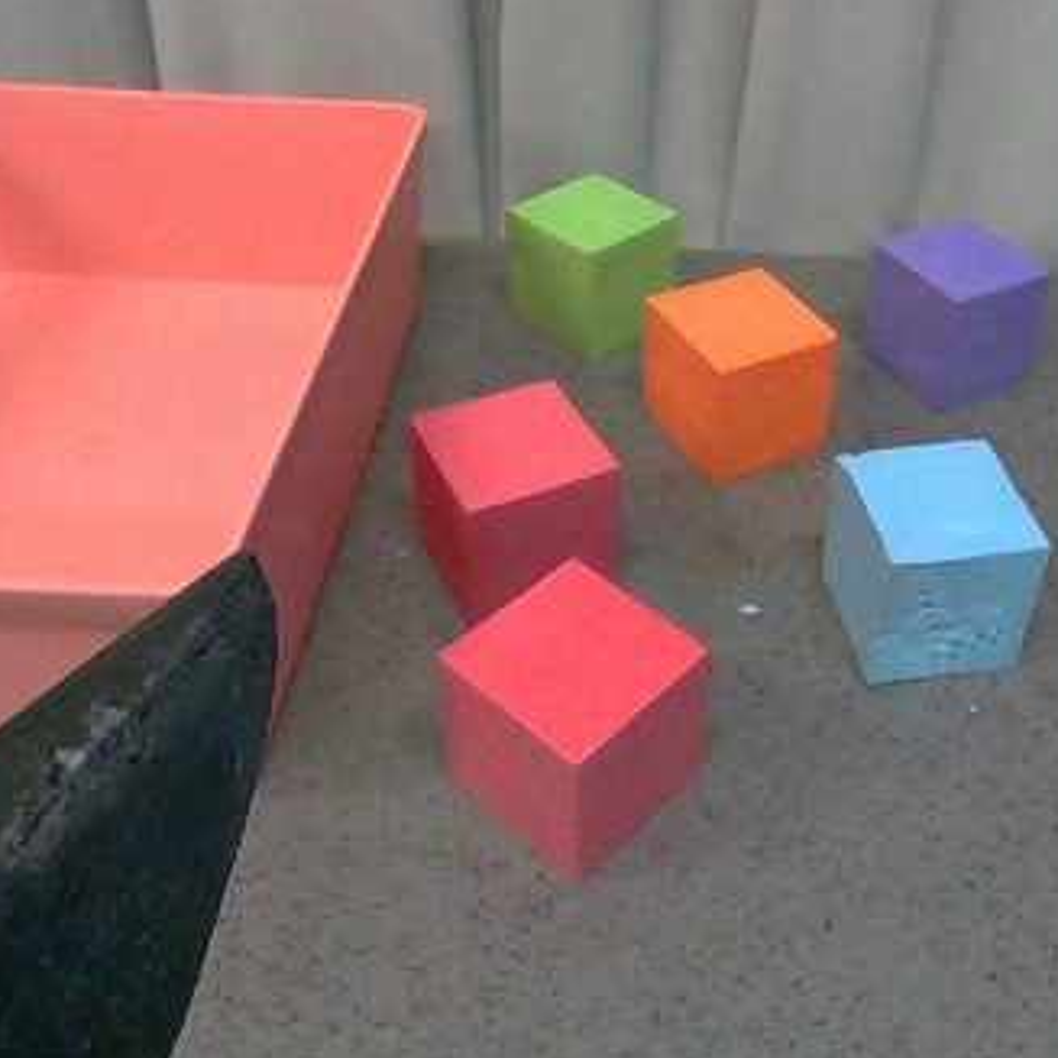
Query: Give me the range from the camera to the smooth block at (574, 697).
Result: Somewhere near 37.5 cm.
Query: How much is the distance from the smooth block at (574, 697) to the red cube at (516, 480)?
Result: Close to 10.1 cm.
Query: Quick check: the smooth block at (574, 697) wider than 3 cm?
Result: Yes
